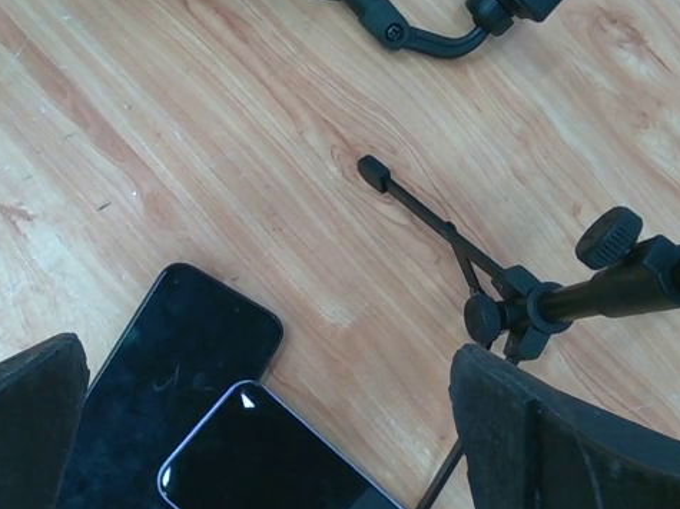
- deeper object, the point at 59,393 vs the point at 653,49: point at 653,49
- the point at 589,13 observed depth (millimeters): 404
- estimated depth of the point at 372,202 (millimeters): 350
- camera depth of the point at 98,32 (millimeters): 341
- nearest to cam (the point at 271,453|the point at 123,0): point at 271,453
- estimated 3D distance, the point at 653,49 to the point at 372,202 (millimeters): 213
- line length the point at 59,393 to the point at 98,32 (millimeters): 275
